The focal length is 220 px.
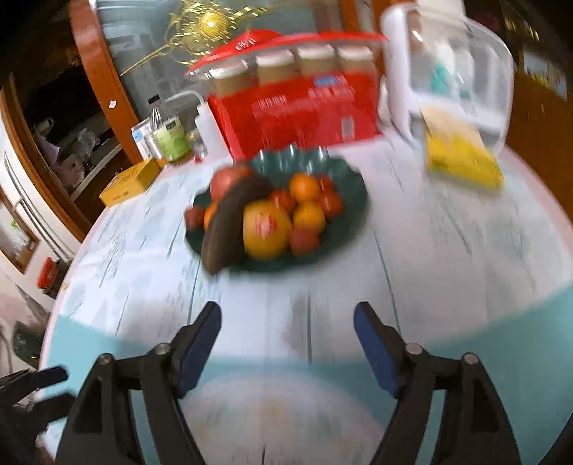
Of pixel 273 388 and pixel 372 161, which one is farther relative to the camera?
pixel 372 161

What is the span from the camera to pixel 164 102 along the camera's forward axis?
1.208 feet

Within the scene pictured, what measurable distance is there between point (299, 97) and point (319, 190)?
16.4cm

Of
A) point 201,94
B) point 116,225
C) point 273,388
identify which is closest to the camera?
point 273,388

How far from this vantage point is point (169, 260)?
276mm

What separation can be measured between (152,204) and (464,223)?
0.546 meters

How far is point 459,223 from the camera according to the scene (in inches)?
8.45

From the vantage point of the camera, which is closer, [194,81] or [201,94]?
[194,81]

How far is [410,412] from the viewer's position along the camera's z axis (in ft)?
0.138

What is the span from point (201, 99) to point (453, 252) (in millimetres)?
507

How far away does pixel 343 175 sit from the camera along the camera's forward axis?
0.943ft

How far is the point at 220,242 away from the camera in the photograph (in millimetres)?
203

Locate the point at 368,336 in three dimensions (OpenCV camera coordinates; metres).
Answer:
(0.037, 0.042, 0.090)

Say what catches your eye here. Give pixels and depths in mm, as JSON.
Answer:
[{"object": "dark green scalloped plate", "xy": [355, 186], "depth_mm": 263}, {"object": "sticker", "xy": [267, 229], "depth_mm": 204}, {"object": "long brown fruit", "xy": [229, 222], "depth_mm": 211}]

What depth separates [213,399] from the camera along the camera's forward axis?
15.4cm

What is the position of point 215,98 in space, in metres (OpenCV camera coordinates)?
(-0.112, -0.228, 0.268)

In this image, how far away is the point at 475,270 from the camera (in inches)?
6.83

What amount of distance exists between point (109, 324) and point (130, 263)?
109mm
